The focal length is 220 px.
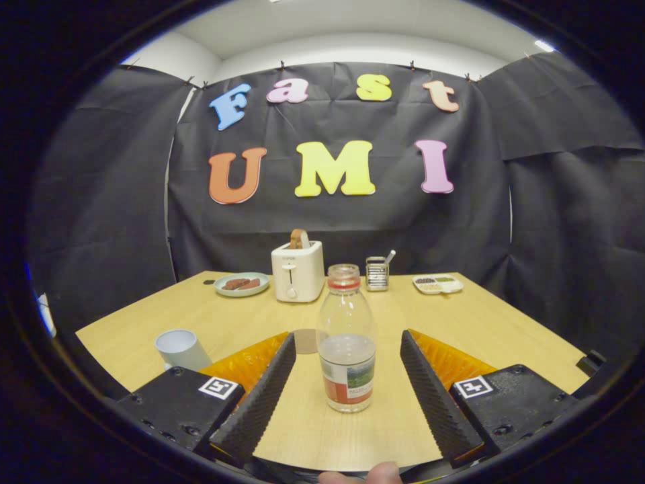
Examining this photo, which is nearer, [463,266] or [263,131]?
[463,266]

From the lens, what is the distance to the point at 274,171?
3.208ft

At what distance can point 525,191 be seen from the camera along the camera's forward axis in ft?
2.229

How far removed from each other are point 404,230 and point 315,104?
0.881 metres

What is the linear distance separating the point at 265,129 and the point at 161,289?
1.139 m

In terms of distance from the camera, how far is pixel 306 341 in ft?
1.204

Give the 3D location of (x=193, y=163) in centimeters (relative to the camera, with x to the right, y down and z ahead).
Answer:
(-77.1, -52.9, 106.2)

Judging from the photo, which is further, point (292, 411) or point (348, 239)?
point (348, 239)

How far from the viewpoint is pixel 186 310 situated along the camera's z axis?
1.731 feet

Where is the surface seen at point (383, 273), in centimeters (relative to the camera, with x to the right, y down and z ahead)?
(18.9, 11.4, 66.3)

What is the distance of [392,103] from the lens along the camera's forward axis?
0.895 m

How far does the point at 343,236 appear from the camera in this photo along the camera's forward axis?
917mm

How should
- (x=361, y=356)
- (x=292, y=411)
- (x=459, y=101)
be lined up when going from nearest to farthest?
(x=361, y=356) → (x=292, y=411) → (x=459, y=101)

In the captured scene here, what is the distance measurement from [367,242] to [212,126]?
1226mm

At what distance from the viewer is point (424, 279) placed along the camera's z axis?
65.2cm

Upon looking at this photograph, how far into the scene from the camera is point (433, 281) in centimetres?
62.1

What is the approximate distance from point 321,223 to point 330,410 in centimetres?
80.5
